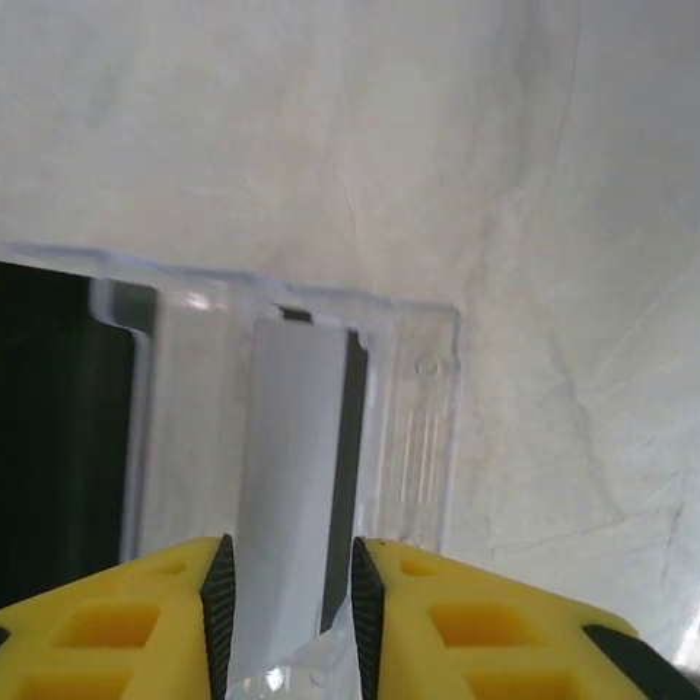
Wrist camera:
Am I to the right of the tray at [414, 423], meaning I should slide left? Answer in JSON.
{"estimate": false}
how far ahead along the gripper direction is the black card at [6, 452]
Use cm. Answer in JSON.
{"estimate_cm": 2.2}
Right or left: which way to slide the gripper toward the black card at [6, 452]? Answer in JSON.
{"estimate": "left"}
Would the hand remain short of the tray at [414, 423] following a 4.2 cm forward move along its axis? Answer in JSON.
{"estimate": true}
